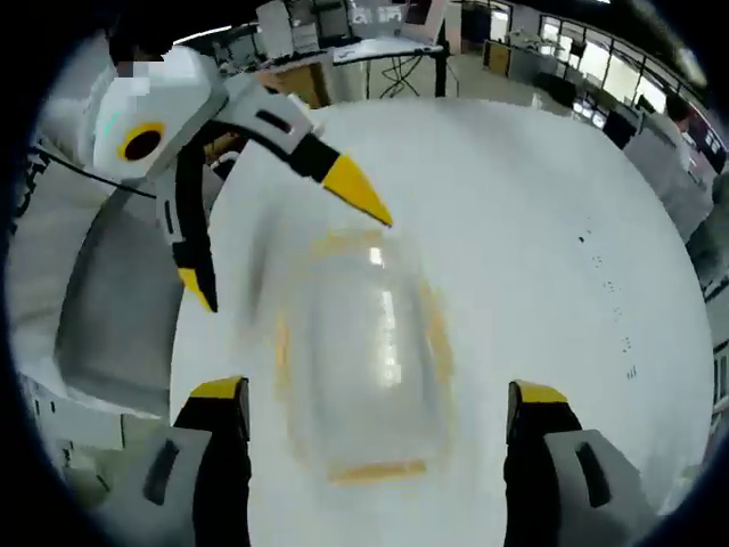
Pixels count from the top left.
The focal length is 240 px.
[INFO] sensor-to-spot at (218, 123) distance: 8.4 cm
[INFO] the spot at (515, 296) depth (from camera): 23.3 cm
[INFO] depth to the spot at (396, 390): 20.3 cm
